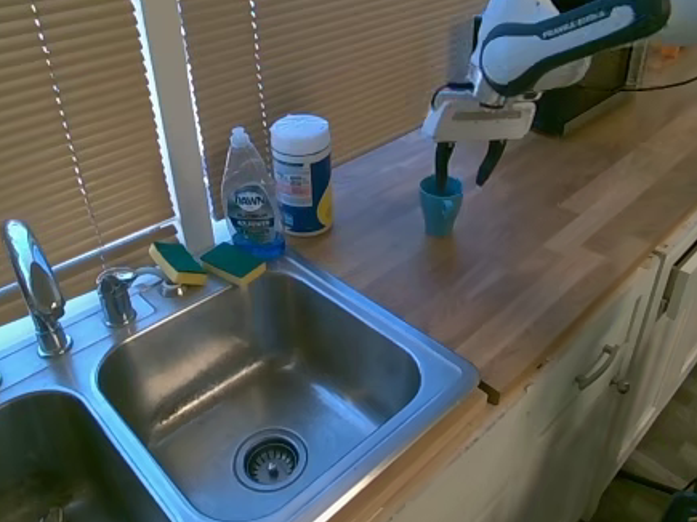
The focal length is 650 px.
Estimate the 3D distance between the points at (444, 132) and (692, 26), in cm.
39.1
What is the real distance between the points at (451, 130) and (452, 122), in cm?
1.4
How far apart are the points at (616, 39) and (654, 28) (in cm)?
4.2
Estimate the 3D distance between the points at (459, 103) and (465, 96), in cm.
1.9
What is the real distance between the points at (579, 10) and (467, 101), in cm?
25.8
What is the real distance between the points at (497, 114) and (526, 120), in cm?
6.4
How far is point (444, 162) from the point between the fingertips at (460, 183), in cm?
7.6
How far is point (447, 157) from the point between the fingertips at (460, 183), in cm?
8.0
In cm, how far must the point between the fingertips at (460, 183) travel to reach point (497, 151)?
8.4
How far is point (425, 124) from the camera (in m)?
1.040
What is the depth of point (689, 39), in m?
0.759
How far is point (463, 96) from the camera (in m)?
1.020
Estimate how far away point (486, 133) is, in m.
1.071
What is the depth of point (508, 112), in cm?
107.0
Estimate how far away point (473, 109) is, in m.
1.031
